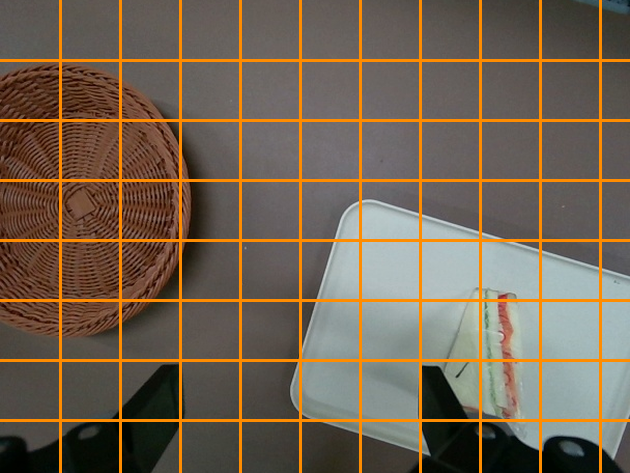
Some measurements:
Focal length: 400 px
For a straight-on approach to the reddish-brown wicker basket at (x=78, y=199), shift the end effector 0.288 meters left and 0.050 meters up.
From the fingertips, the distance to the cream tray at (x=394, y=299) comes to 0.316 meters.
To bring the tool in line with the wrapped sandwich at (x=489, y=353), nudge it right.
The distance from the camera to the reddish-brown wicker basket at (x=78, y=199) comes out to 0.471 meters.
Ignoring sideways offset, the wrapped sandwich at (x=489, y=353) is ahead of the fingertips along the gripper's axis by 0.226 meters.
